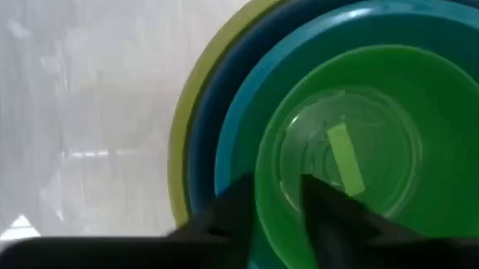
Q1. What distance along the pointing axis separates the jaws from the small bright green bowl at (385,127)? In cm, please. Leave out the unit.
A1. 4.5

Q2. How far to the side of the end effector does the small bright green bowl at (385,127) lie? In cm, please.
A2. 6.3 right

